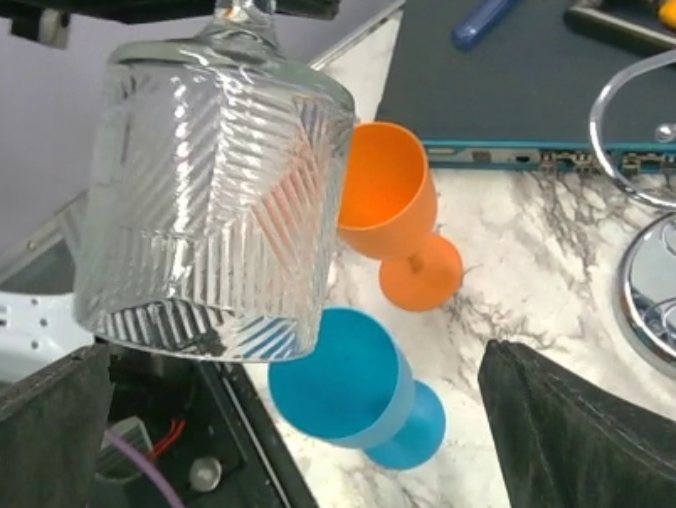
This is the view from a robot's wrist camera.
the spot at (174, 364) or the spot at (315, 411) nearer to camera
Answer in JSON. -> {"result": "spot at (315, 411)"}
Tell me by how much the spot at (207, 369) is farther from the camera than the spot at (135, 9). Report lengths in cm. Answer in JSON. -> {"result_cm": 39.4}
How far is the spot at (577, 350) from me, looking through this camera? Report lengths in cm. Answer in JSON. -> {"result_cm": 51.6}
is the spot at (350, 113) more distant from the lens than the spot at (380, 216)
Answer in JSON. -> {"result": false}
I'd like to know the distance between the spot at (380, 216) and the spot at (315, 411). Report lengths in cm. Answer in JSON. -> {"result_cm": 16.5}
Estimate the real-world distance between the spot at (350, 113) and the spot at (135, 9). Report lengths in cm. Answer in JSON. -> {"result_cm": 9.1}
